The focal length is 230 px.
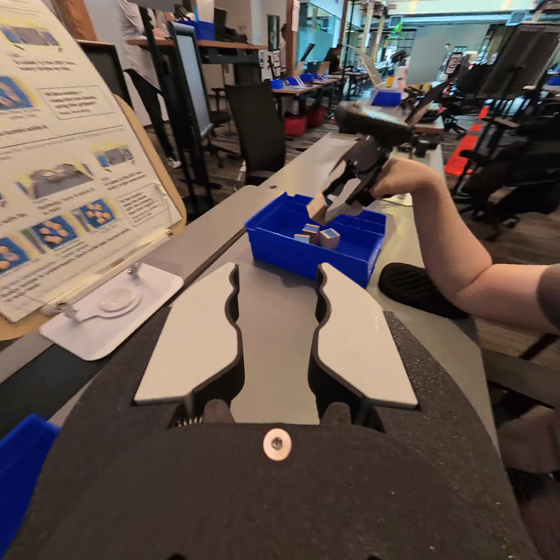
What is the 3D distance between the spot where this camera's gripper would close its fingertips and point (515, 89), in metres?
2.12

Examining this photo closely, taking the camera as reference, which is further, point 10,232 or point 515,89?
point 515,89

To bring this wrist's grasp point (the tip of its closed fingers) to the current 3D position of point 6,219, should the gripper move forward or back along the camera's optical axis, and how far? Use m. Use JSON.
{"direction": "forward", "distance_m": 0.123}

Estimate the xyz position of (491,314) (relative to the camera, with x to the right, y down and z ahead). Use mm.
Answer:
(370, 60, 410)

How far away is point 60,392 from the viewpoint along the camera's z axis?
1.166 ft

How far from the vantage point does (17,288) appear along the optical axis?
0.28 meters

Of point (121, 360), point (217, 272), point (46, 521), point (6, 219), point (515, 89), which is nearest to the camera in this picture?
point (46, 521)

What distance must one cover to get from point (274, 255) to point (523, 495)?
1.732ft

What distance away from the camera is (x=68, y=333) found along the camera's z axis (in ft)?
1.40

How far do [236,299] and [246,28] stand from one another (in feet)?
23.29

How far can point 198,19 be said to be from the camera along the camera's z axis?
68.66 inches

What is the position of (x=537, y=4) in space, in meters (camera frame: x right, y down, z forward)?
(4.533, -4.846, 4.128)

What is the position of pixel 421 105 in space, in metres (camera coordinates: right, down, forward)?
(0.703, -0.868, 1.166)

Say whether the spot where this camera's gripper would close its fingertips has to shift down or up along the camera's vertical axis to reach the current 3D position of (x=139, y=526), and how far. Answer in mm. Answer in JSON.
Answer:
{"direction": "down", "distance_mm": 49}

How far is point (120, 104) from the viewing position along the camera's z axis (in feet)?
1.21

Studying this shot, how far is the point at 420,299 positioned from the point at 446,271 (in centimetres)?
7.9

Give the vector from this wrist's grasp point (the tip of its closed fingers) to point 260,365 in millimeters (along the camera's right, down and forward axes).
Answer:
(-32, 151, 251)

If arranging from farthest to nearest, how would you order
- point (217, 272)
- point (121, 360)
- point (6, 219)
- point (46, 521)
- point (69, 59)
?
1. point (69, 59)
2. point (6, 219)
3. point (217, 272)
4. point (121, 360)
5. point (46, 521)

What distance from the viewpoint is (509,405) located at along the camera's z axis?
55.0 centimetres

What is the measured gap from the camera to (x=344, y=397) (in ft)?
0.22

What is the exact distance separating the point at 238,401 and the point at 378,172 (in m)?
0.41

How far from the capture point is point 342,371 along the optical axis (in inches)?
2.72

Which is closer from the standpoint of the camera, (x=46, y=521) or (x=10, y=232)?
(x=46, y=521)

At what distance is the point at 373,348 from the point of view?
0.08 m

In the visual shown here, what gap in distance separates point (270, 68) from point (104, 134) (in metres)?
4.90

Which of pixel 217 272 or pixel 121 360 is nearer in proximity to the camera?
pixel 121 360

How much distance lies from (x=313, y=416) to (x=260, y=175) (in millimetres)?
1221
